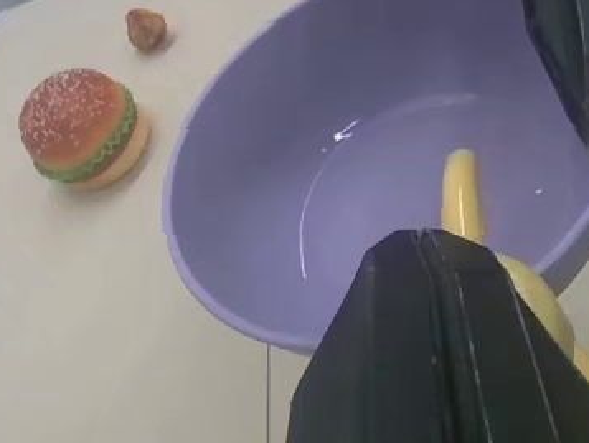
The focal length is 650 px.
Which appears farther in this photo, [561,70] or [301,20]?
[301,20]

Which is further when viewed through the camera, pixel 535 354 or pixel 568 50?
pixel 568 50

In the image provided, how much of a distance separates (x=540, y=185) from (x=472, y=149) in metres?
0.03

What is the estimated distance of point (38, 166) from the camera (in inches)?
19.24

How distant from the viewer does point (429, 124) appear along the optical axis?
0.21 metres

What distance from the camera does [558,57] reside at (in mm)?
142

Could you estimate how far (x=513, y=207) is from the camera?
0.575 feet

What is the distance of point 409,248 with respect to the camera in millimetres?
81

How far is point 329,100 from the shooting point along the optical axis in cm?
22.3

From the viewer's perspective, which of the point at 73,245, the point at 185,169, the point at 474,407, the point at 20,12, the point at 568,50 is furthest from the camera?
the point at 20,12

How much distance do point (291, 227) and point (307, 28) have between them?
6.5cm

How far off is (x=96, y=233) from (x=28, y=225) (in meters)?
0.08

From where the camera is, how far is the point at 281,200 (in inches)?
8.53

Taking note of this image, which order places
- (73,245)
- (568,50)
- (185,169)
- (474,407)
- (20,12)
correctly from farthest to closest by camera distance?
(20,12)
(73,245)
(185,169)
(568,50)
(474,407)

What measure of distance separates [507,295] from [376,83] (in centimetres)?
16.1

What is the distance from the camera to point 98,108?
1.538 ft

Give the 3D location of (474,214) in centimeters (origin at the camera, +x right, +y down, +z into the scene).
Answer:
(3.7, -0.2, 13.3)

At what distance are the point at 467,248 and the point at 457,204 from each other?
2.33 inches

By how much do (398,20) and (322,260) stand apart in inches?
3.23

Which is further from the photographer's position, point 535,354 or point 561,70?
point 561,70

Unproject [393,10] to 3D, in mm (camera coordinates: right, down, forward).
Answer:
(32, -69, 208)

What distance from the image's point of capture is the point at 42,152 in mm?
475

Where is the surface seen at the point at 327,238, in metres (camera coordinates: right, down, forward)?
(0.011, 0.005, 0.206)
